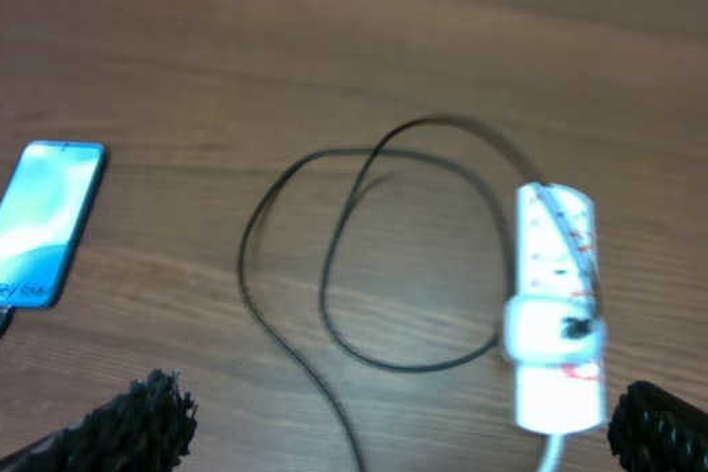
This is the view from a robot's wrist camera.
finger-to-phone at (38, 223) gap: 446 millimetres
